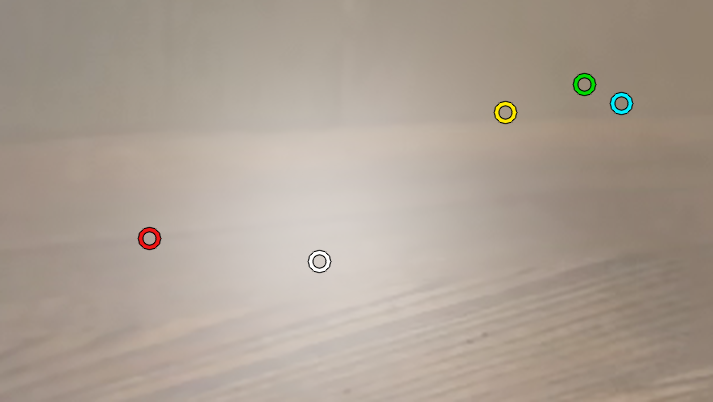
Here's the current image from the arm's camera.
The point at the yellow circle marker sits 75.1cm from the camera.
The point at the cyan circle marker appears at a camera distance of 80.9cm.
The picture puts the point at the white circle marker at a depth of 47.4cm.
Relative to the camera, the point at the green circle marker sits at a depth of 77.8cm.
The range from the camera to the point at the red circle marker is 47.7cm.
